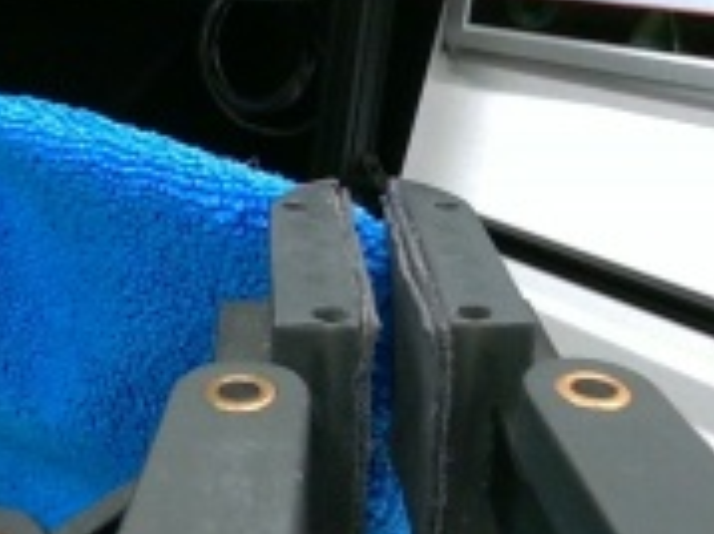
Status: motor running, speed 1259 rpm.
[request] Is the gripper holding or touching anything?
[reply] The gripper's jaws are at the edge of a blue towel, but it isn't clear whether they are gripping it.
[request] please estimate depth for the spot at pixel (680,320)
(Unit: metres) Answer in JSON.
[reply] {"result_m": 1.10}
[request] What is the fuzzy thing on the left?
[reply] It is a blue towel or cloth.
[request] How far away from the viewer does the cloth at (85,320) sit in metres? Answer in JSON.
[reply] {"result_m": 0.16}
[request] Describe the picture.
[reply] A dark grey two-jaw gripper is close to a fuzzy blue towel, with a dark area behind and a white surface on the right.
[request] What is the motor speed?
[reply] The motor speed is 1259 rpm.
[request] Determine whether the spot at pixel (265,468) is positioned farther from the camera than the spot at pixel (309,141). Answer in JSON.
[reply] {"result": false}
